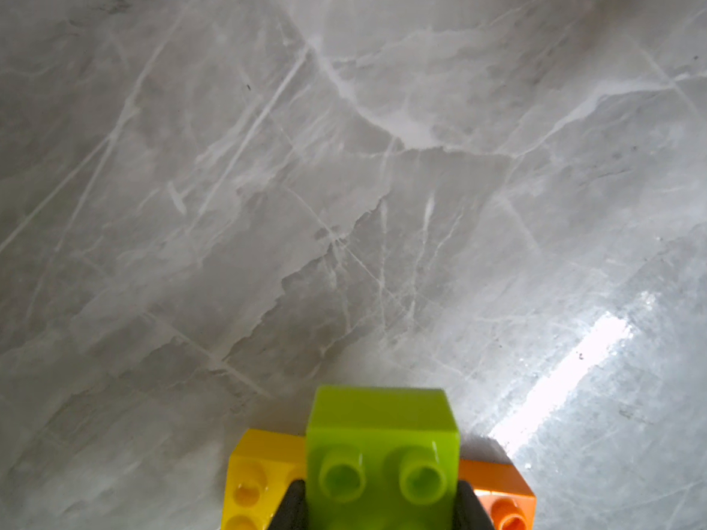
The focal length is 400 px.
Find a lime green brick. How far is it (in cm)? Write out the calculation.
Pixel: (381, 435)
Edges: (309, 514), (451, 514)
Span in pixels = 451 - 309 = 142 px
Physical span ≈ 3.0 cm
Depth = focal length · physical span / span in pixels = 400 · 3.0 / 142 = 8.5 cm
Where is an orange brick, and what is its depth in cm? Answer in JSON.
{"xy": [505, 495], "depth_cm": 12.6}
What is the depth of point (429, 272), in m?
0.140
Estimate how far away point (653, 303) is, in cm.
14.3
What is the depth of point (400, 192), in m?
0.138
